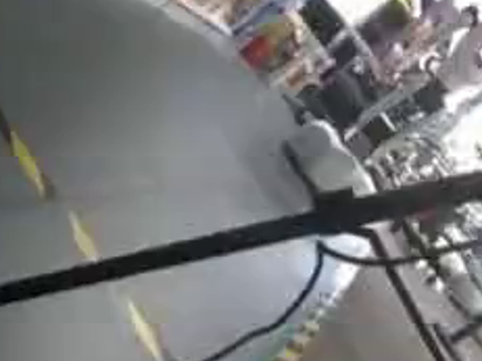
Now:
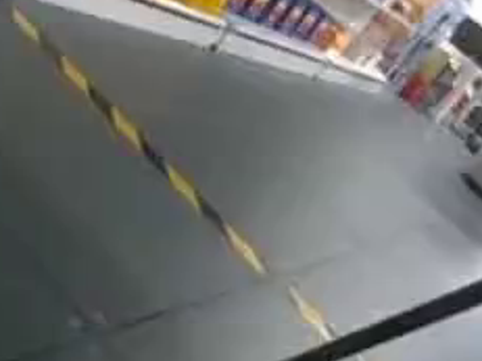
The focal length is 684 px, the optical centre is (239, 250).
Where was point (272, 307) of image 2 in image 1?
[43, 230]
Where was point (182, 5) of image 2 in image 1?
out of view
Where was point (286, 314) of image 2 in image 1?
[58, 239]
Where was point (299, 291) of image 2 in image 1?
[80, 219]
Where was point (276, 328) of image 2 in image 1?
[40, 251]
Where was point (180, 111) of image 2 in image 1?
out of view
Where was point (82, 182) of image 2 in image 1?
out of view
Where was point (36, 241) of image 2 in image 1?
out of view
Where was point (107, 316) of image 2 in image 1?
out of view
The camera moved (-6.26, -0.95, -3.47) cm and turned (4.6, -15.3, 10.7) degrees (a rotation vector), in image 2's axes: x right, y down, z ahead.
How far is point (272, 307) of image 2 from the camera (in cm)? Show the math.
Same point in image 1: (43, 230)
Lens distortion: small
Corrected for the turn = (43, 230) rotated by (-4.6, 15.3, -10.7) degrees = (234, 303)
Parallax in x = 234 - 272 = -38 px
Pixels from centre = 234 - 239 = -5 px
Depth = (focal length * move right - pixels from centre * move ahead) / parallax = (684 * (-6.26) - (-5) * (-3.47)) / (-38) = (-4281.84 - 17.35) / (-38) = -4299.19 / (-38) = 113.1 cm
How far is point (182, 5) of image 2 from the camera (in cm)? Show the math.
Same point in image 1: out of view, so can't triangulate
Depth by eye ≈ 201.5 cm
